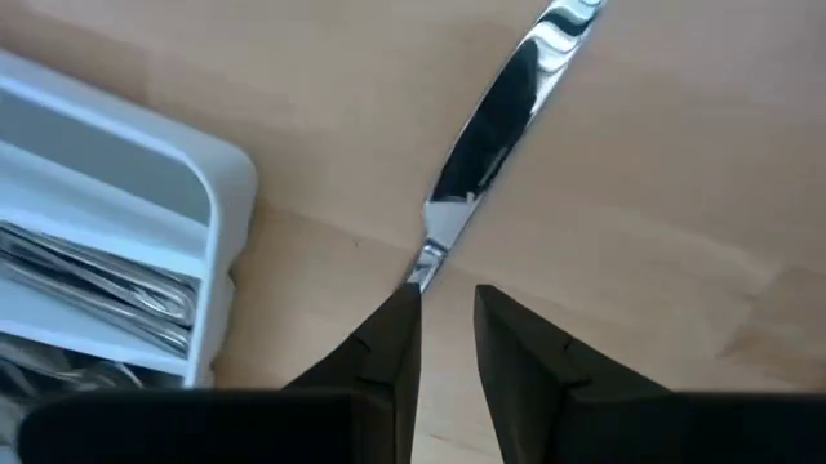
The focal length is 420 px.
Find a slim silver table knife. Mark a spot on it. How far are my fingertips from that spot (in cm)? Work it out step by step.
Where the fingertips would meet: pixel (451, 303), depth ≈ 10.9 cm
Slim silver table knife: pixel (537, 63), depth ≈ 14.8 cm
Ahead = object depth - fingertip depth = 14.8 - 10.9 = 3.9 cm
Right of the fingertips ≈ 3.5 cm
Down from the fingertips ≈ -7.8 cm
Total distance = √(ahead² + right² + down²) = √(3.9² + 3.5² + (-7.8)²) = 9.4 cm
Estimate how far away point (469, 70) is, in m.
0.153
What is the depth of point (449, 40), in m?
0.151
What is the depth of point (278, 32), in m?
0.159
